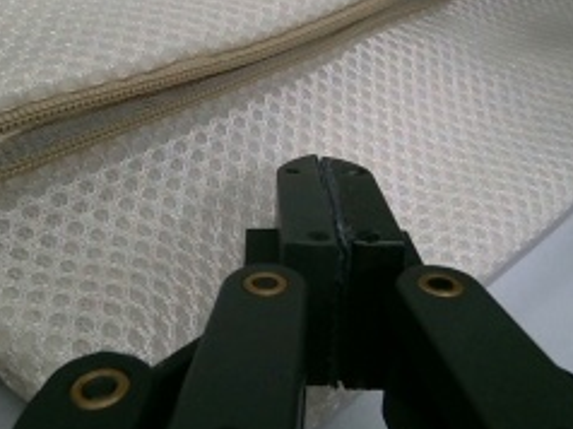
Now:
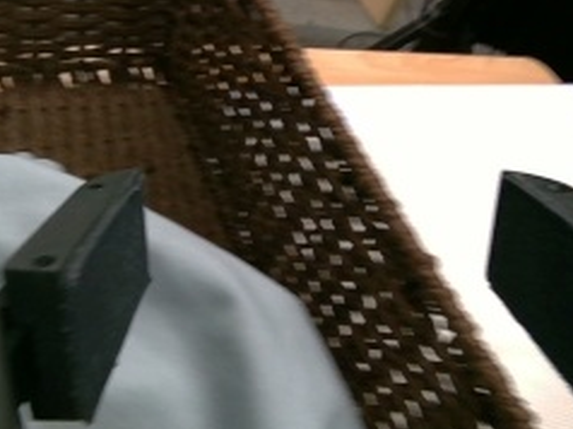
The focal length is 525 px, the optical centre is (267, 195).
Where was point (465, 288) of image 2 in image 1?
out of view
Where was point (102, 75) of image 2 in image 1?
out of view
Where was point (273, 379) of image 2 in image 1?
out of view
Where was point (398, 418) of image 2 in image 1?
out of view
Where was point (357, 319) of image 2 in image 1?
out of view
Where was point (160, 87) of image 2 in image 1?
out of view
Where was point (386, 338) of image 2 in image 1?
out of view
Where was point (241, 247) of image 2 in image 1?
out of view
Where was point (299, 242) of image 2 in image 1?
out of view
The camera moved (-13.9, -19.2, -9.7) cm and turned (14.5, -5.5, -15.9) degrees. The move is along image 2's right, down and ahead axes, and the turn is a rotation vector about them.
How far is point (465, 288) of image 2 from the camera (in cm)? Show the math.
Match in image 1: out of view, so can't triangulate
Depth ≈ 32.7 cm
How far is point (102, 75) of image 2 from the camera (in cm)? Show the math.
Match in image 1: out of view, so can't triangulate
Depth ≈ 33.9 cm
